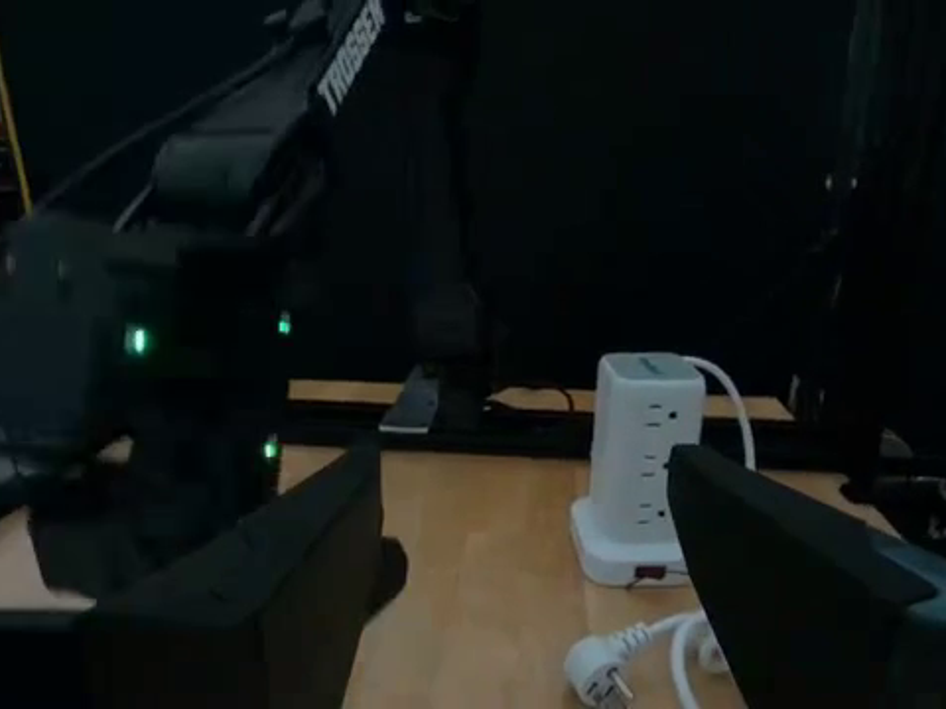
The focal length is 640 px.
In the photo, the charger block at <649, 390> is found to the right of the gripper.
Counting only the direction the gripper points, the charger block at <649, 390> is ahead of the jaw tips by 28 centimetres.
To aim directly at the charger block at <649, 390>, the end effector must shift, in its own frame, down.
